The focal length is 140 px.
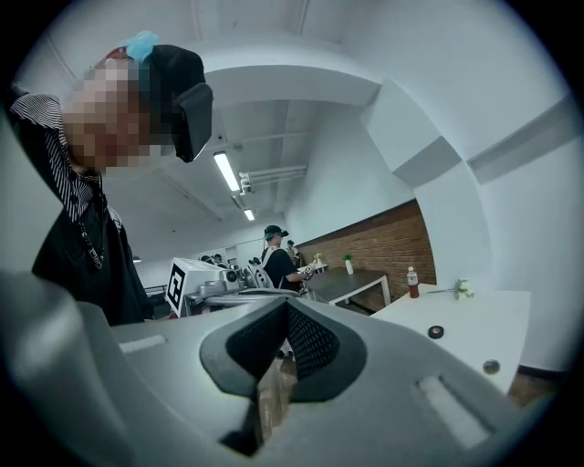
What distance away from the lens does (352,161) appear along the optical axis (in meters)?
1.233

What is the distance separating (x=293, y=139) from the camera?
1867mm

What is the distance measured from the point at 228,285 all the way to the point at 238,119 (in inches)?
82.15

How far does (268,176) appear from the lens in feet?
7.516

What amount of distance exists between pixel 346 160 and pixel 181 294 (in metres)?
1.649

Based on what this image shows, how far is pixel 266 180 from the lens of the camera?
2.397 m

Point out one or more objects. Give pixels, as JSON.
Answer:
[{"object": "tabletop", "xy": [474, 315]}]

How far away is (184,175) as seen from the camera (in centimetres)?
209.8

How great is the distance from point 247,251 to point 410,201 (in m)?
4.321

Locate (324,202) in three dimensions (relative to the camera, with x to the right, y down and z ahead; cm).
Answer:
(52.3, -51.8, 200.0)

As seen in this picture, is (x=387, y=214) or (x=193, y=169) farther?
(x=193, y=169)

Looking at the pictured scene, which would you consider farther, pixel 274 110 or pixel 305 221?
pixel 305 221

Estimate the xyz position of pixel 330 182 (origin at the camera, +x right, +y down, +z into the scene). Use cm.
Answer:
(54.6, -71.1, 171.7)

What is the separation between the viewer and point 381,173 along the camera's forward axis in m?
0.957

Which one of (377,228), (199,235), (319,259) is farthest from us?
(199,235)

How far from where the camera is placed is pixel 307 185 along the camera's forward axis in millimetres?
2398

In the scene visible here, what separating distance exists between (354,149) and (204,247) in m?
4.683

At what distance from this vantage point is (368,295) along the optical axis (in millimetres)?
1666
